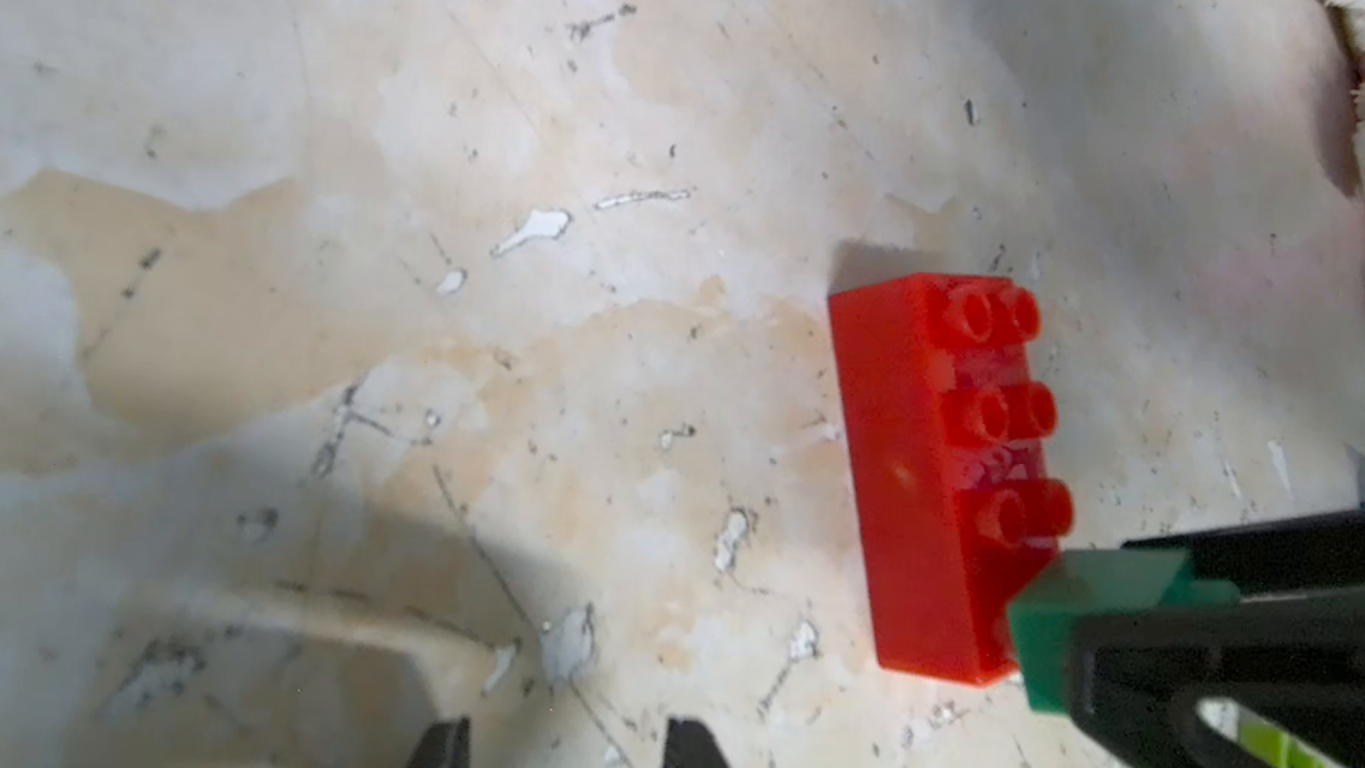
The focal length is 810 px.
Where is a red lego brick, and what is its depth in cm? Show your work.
Pixel: (964, 513)
Edge pixels: (856, 493), (1044, 466)
Size in the image = sqrt((1044 - 856)^2 + (493 - 466)^2) = 190 px
True size: about 3.2 cm
Depth = focal length * true size / size in the image = 810 * 3.2 / 190 = 13.6 cm
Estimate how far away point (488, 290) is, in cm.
11.4
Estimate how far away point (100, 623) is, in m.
0.083
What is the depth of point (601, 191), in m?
0.128
